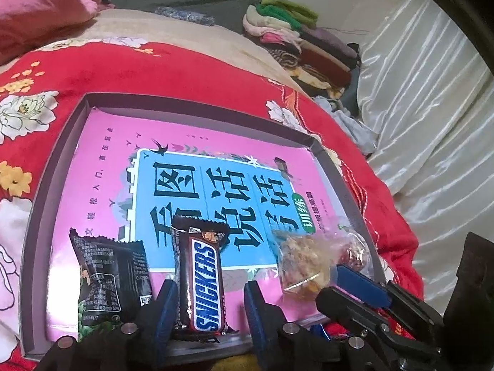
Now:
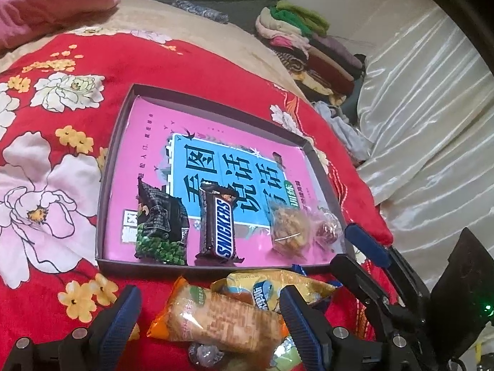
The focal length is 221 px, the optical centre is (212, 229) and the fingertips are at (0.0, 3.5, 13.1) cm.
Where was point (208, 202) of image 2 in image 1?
[183, 248]
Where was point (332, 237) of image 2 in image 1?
[360, 266]
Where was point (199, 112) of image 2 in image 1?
[173, 117]
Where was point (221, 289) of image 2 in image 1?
out of view
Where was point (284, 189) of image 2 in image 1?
[294, 205]
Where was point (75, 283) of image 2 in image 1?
out of view
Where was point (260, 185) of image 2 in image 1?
[260, 206]
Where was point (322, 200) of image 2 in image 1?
[342, 216]
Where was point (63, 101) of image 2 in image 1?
[3, 131]
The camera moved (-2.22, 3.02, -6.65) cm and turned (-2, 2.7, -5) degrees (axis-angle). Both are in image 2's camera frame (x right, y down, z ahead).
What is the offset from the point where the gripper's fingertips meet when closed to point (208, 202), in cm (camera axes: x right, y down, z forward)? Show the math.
Match in image 1: (183, 248)
Lens distortion: small
Without the rotation = (183, 248) rotated by (2, -2.7, 5) degrees = (171, 237)
Disparity in x = 171 - 208 = -37 px
Pixels from centre = 171 - 212 = -41 px
Depth = (focal length × move right - pixels from centre × move ahead) / disparity = (221 × (-2.22) - (-41) × (-6.65)) / (-37) = (-490.62 - 272.65) / (-37) = -763.27 / (-37) = 20.6 cm
Right of the camera = (x - centre x) × depth / focal length = (208 - 212) × 20.6 / 221 = -0.4 cm
Down from the camera = (y - centre y) × depth / focal length = (202 - 229) × 20.6 / 221 = -2.5 cm
Offset = (right, down, depth) - fingertips = (-0.4, -2.5, 20.6) - (0.0, 3.5, 13.1) = (-0.4, -6.0, 7.5) cm
If I closed now, would that point be between the fingertips? no
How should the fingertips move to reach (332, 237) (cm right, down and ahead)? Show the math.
Match in image 1: (360, 266)
Lens distortion: too large to triangulate
Depth by eye ≈ 24.6 cm
Right of the camera ≈ 15.0 cm
Down from the camera ≈ 1.0 cm
Offset = (right, down, depth) - fingertips = (15.0, 1.0, 24.6) - (0.0, 3.5, 13.1) = (15.0, -2.5, 11.5) cm
If I closed now, would that point be between the fingertips? no
